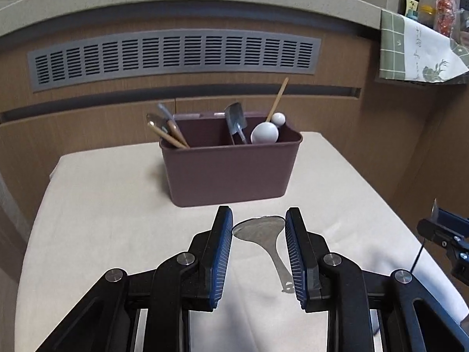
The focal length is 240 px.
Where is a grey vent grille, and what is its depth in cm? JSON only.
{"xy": [162, 51], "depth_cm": 36.8}
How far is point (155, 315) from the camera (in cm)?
5.0
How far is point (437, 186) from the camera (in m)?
0.71
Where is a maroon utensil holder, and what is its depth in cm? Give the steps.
Pixel: (216, 170)
Endpoints: (164, 161), (295, 159)
Span in the image = √((295 − 164)² + (161 − 159)²) = 131 px
Actual span ≈ 17.7 cm
Depth = focal length × actual span ÷ span in the image = 240 × 17.7 ÷ 131 = 32.4 cm
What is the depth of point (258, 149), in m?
0.30
